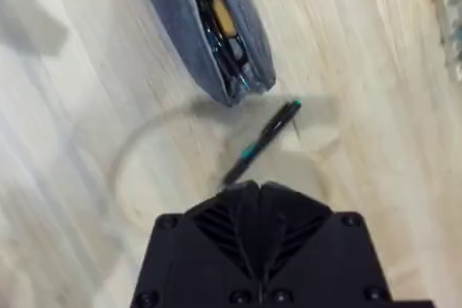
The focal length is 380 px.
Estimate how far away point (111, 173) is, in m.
0.434
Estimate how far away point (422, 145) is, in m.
0.471
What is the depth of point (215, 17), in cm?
39.3
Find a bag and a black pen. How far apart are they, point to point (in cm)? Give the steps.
Bag: pixel (216, 31), depth ≈ 39.2 cm
Black pen: pixel (263, 145), depth ≈ 44.1 cm
Gap in the image plane ≈ 12.5 cm
Depth gap = 44.1 - 39.2 = 4.9 cm
Total distance = sqrt(gap in the image plane^2 + depth gap^2) = sqrt(12.5^2 + 4.9^2) = 13.4 cm
